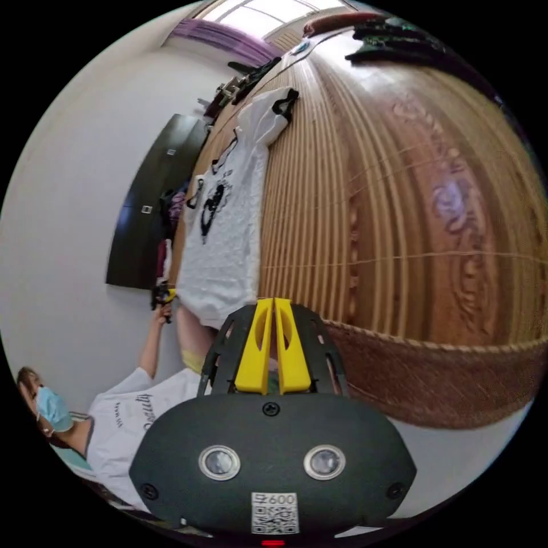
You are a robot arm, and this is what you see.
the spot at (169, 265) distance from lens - 5 ft
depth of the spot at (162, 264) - 5 ft
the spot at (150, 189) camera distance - 6 ft
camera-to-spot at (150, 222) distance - 6 ft
